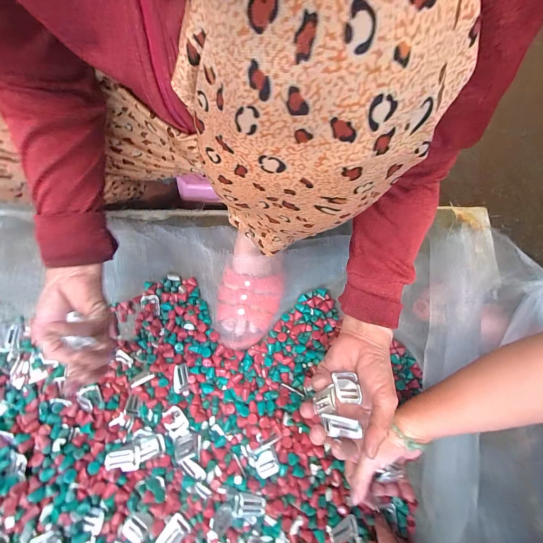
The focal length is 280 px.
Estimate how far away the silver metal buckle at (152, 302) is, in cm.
46.4
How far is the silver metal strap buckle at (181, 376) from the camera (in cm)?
41.7
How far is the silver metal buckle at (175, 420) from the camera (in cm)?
40.4
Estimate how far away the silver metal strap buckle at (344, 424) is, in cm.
27.4
